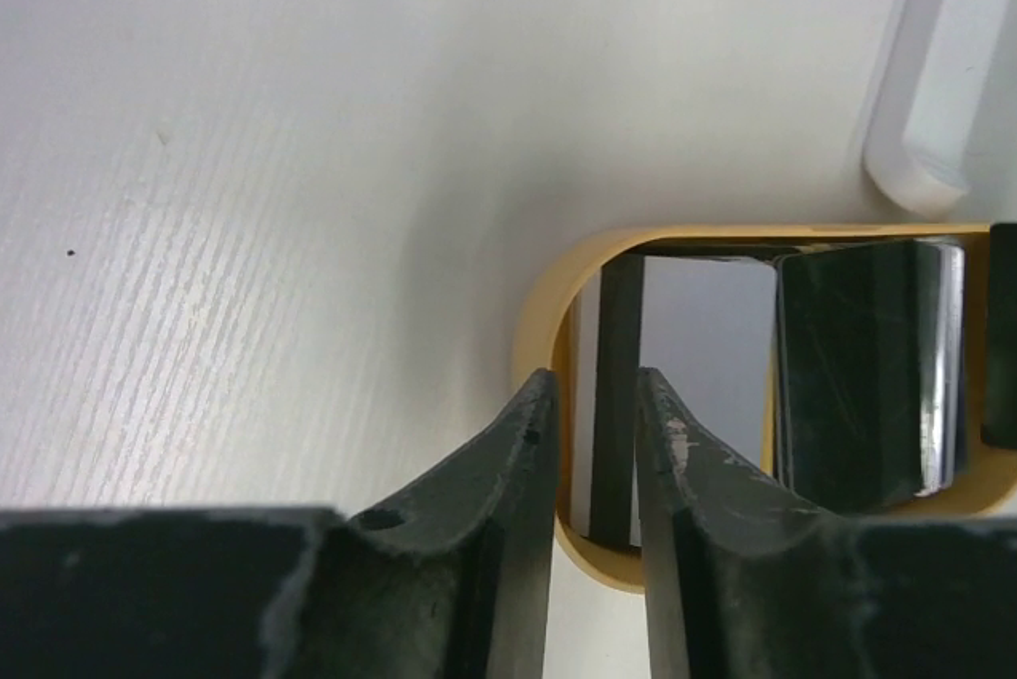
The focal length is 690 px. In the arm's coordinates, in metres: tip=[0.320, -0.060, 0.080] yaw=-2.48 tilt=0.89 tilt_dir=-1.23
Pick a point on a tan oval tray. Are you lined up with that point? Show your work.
Tan oval tray: at (1000, 467)
Spot straight below the gripper: (532, 354)
Offset right in the picture ≈ 0.165 m
Offset up in the picture ≈ -0.046 m
Picture right, in the arm's axes = (cos(yaw), sin(yaw)) = (cos(-2.48), sin(-2.48)) = (-0.789, -0.614)
Picture up, in the arm's axes = (-sin(yaw), cos(yaw)) = (0.614, -0.789)
Move = offset right * picture right + offset up * picture up = 0.165 * (-0.789, -0.614) + (-0.046) * (0.614, -0.789) = (-0.158, -0.065) m
Target = tip + move = (0.320, -0.060) + (-0.158, -0.065) = (0.162, -0.125) m
Distance to move = sqrt((-0.158)^2 + (-0.065)^2) = 0.171 m
Lined up (within 0.02 m)? 0.171 >= 0.02, so no
